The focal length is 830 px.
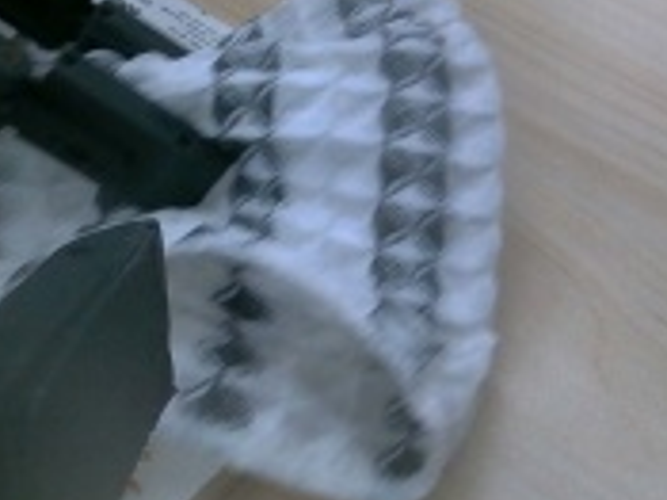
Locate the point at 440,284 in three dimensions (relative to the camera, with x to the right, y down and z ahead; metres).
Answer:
(0.020, 0.006, 0.156)

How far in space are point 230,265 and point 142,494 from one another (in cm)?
4.8

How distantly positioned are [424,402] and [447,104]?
5.9 cm

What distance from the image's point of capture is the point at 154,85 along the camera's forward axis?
172 millimetres

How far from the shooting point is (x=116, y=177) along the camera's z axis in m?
0.17

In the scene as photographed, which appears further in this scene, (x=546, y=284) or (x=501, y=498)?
(x=546, y=284)

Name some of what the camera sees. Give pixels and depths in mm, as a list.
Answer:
- cloth (402, 162): 161 mm

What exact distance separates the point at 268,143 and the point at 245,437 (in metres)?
0.06

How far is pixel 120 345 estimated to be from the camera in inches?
3.43

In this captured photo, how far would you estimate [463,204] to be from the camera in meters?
0.16

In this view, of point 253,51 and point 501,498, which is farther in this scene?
point 253,51

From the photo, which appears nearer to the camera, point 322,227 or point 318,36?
point 322,227

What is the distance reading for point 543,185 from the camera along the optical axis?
19.4cm

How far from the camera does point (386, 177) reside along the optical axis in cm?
16.2

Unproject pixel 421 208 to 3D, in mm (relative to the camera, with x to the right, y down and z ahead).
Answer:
(17, -8, 160)

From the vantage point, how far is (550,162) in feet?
0.65

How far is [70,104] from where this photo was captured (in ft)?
0.54

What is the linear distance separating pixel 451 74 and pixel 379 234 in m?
0.04
